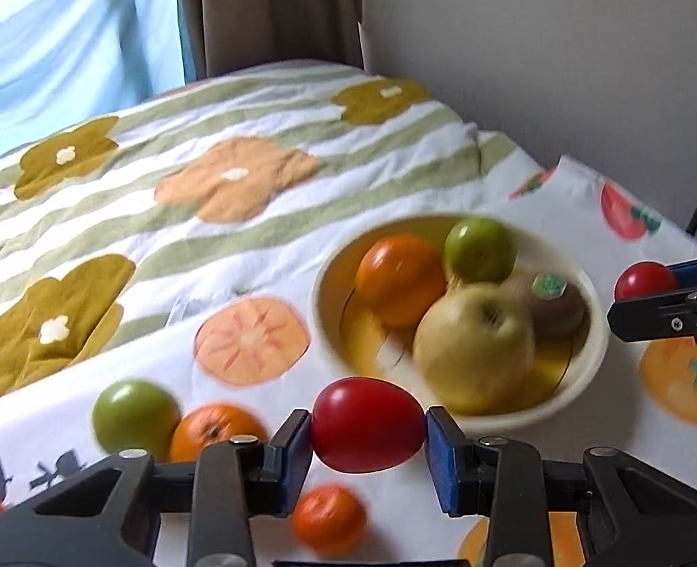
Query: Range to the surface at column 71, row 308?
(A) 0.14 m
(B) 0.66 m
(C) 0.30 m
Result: (B)
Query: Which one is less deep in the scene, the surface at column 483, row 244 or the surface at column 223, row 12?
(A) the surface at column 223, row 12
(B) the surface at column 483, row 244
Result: (B)
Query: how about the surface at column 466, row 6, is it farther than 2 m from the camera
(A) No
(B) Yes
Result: (A)
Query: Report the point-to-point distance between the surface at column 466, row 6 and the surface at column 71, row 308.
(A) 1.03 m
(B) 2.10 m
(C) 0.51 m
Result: (A)
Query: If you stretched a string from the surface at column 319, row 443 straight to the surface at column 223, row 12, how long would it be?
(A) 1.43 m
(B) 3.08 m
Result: (A)
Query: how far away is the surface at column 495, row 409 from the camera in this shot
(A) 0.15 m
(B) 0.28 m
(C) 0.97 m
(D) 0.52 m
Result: (B)
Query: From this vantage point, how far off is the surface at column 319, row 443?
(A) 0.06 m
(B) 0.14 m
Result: (B)
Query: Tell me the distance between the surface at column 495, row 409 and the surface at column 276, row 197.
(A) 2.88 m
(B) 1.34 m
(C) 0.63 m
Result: (C)
